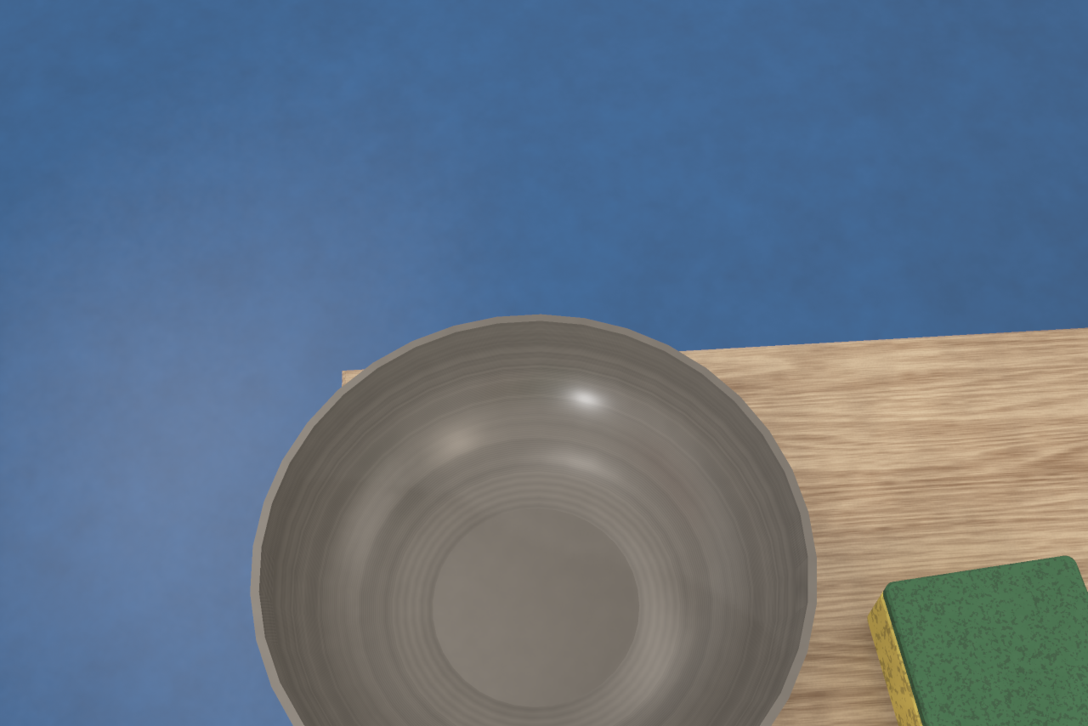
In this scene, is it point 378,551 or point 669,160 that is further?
point 669,160

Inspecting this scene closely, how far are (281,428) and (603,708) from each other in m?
0.946

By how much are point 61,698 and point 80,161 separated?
667 millimetres

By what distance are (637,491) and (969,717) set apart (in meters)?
0.146

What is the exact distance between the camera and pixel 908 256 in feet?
4.772

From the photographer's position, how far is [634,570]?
48.4 cm

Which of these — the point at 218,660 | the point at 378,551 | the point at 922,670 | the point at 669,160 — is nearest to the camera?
the point at 922,670

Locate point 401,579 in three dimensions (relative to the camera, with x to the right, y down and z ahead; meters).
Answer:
(-0.055, 0.083, 0.481)

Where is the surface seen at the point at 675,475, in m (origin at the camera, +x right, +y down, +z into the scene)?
(0.051, 0.044, 0.489)

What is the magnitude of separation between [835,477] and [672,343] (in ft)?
2.930

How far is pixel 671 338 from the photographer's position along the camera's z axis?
4.598 ft

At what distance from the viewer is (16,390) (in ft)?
4.518

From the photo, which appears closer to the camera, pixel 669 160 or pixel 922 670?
pixel 922 670

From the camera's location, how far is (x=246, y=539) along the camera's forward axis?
4.217ft

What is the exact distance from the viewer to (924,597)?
446mm

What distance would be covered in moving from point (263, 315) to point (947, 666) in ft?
3.612

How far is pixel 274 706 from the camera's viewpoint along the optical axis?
119.9 centimetres

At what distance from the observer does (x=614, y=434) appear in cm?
49.8

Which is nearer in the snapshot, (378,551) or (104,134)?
(378,551)

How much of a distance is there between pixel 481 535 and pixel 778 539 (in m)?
0.116

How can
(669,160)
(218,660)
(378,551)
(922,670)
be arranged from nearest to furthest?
(922,670) → (378,551) → (218,660) → (669,160)

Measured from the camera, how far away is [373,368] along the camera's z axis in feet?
1.543

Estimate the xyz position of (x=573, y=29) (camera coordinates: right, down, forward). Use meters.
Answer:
(0.038, -0.436, 1.643)
